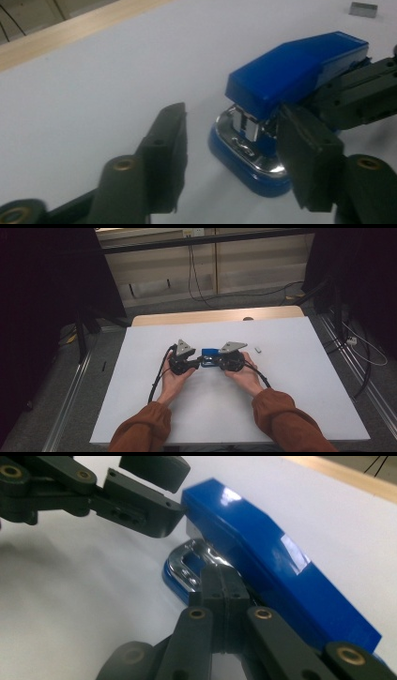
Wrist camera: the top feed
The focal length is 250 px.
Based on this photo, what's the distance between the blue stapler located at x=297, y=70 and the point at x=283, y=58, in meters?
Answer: approximately 0.010 meters
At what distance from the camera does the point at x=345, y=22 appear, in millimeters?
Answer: approximately 234 millimeters
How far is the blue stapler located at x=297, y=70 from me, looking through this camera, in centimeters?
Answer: approximately 11.0 centimeters
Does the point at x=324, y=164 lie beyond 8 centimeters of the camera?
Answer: no
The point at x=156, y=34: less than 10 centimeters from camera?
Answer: no
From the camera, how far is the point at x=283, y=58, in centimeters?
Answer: approximately 11.6 centimeters
